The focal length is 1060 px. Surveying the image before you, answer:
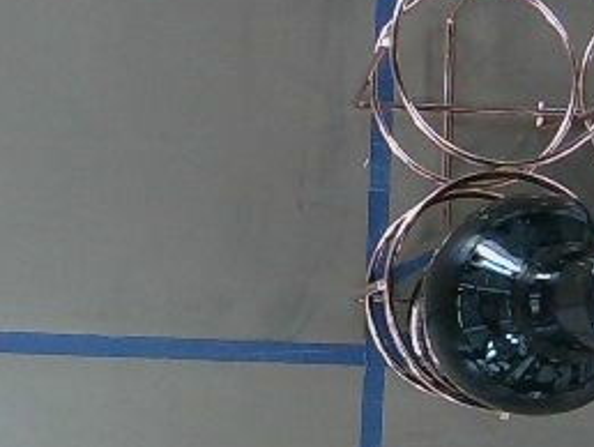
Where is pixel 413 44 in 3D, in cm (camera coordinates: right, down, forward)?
(5.4, -8.2, 50.4)

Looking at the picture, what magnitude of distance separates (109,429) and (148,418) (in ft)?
0.061

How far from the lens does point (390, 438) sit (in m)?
0.489

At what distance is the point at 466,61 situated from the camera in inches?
19.86

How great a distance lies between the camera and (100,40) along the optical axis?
0.500 meters

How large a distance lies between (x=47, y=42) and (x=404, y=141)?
6.71 inches

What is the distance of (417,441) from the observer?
0.489 m

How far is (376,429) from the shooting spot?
0.489 meters

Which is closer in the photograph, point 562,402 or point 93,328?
point 562,402

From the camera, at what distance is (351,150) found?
50.0cm

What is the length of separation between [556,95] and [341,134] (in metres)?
0.102

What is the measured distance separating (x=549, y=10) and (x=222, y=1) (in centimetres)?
14.9

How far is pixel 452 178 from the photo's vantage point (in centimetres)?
49.9

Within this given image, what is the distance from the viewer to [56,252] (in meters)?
0.491

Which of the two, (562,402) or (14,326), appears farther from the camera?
(14,326)

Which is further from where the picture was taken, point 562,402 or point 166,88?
point 166,88

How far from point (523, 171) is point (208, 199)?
143mm

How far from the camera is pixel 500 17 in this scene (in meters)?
0.507

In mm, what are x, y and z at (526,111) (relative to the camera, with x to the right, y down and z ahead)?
(106, -52, 501)

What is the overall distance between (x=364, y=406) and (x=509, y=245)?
0.601 feet

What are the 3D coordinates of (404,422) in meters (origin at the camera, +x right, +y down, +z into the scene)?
(0.050, 0.093, 0.490)
